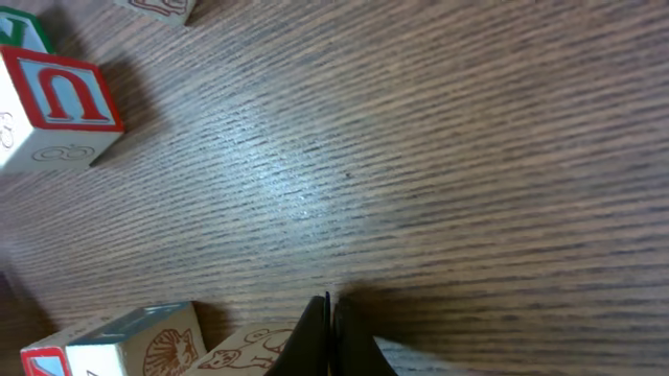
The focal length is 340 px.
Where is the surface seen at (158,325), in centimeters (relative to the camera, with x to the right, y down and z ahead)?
(-5.6, 4.5, 10.9)

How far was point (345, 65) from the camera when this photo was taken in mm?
89

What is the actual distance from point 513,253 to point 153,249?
0.12 meters

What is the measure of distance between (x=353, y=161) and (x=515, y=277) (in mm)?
49

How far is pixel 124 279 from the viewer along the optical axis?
13.9 centimetres

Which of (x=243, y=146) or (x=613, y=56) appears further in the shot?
(x=243, y=146)

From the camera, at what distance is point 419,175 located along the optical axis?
0.09 metres

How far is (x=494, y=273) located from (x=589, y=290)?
0.02 metres

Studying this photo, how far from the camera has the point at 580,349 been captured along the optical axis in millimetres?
76

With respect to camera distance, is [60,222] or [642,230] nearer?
[642,230]

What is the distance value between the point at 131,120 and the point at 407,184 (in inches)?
4.10

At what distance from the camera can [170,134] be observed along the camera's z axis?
4.64 inches

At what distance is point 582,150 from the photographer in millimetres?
71

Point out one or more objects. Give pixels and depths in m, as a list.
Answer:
- animal drawing (246, 353): 0.090 m
- shell-drawing cube (146, 339): 0.105 m

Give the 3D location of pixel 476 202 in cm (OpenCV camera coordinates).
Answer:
(3.5, 0.4, 8.1)

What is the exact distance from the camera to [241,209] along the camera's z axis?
0.11 meters

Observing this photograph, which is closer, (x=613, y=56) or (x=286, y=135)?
(x=613, y=56)

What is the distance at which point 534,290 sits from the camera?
7.8 cm
